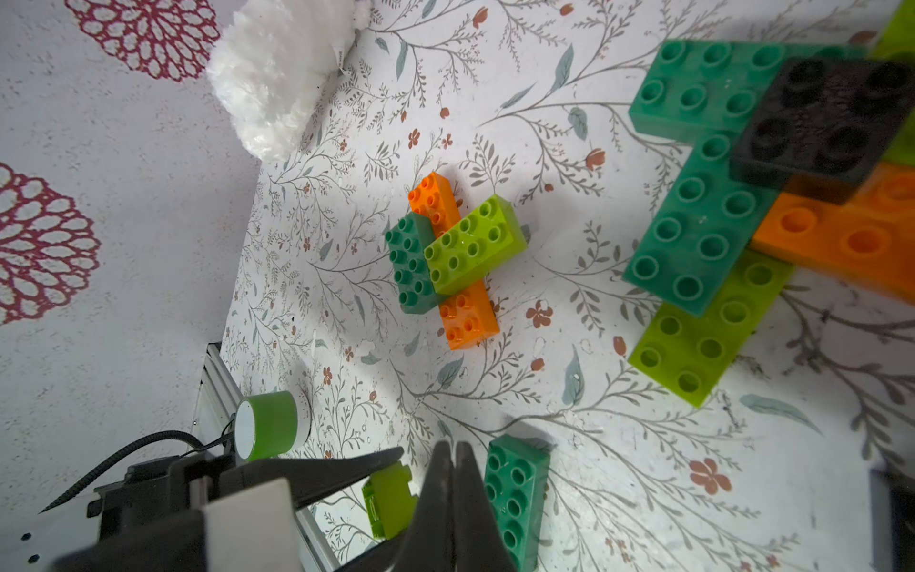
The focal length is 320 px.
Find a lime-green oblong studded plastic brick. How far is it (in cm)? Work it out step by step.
Pixel: (484, 239)
Edge pixels: (457, 224), (489, 271)
Span in the image = √((489 − 457)² + (271 − 224)²) = 57 px
Real span ≈ 3.5 cm
Depth = focal length × real span ÷ span in the image = 320 × 3.5 ÷ 57 = 19.6 cm
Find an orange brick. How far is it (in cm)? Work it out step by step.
Pixel: (468, 316)
Edge pixels: (443, 324), (492, 307)
Span in the image = √((492 − 443)² + (324 − 307)²) = 52 px
Real span ≈ 3.5 cm
Depth = focal length × real span ÷ span in the image = 320 × 3.5 ÷ 52 = 21.5 cm
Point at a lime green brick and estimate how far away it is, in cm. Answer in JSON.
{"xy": [687, 348], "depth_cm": 13.9}
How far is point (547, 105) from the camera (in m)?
0.22
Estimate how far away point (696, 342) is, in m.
0.14
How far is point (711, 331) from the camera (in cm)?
13.5
